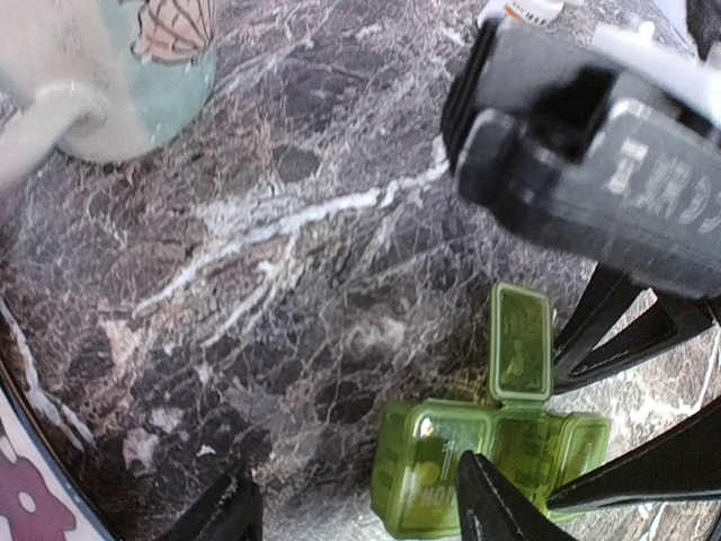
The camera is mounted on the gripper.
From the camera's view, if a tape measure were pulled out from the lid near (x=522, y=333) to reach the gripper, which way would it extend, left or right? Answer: left
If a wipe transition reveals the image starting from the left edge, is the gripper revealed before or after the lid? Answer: before
